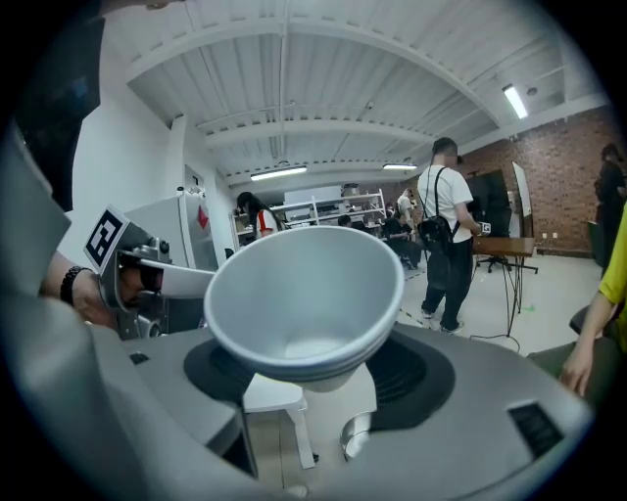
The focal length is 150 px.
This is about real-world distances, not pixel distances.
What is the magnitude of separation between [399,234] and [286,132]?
282.6cm

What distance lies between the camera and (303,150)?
288.7 centimetres

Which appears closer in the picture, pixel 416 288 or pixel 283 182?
pixel 416 288

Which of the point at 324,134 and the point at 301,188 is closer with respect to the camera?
the point at 324,134

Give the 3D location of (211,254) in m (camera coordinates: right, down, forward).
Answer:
(-0.844, 0.057, 1.076)

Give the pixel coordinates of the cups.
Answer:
(304, 293)

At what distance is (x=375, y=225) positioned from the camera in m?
3.886

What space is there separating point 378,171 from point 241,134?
13.486 feet

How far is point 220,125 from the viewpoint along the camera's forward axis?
1.596 meters

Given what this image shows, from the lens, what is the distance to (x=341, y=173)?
160.89 inches

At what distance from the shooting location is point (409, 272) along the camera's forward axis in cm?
267.2

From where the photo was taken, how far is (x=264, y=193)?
394.6cm

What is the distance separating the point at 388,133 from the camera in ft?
7.332

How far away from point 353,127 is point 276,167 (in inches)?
83.68

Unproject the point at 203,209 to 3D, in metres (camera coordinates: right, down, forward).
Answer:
(-0.886, -0.307, 1.008)

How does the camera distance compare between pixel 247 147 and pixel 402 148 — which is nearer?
pixel 247 147

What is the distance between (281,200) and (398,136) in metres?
3.700

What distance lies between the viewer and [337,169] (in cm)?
394.9
